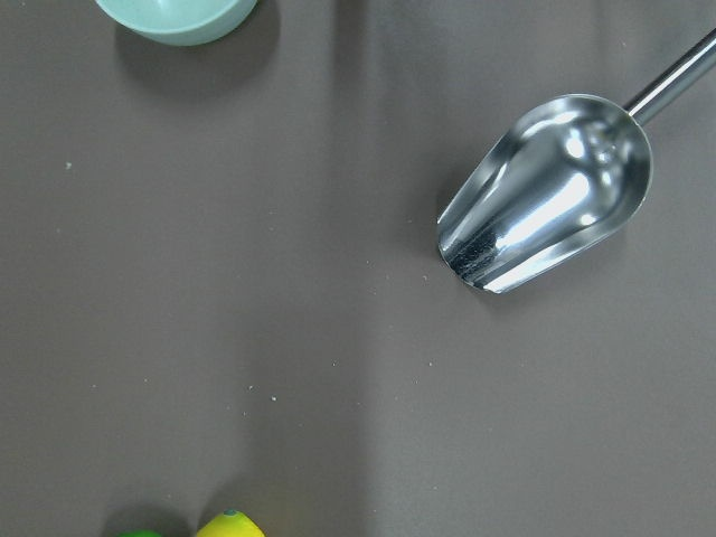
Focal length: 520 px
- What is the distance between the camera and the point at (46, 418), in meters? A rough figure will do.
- The depth is 0.40 m.
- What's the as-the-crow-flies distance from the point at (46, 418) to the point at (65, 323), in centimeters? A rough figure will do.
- Approximately 8 cm.
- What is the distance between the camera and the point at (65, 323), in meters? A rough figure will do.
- It's roughly 0.41 m from the lens.
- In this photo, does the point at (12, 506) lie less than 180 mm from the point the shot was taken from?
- No.
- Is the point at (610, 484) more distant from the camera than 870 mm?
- No.
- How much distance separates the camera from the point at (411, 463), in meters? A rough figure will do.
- I'd say 0.37 m.
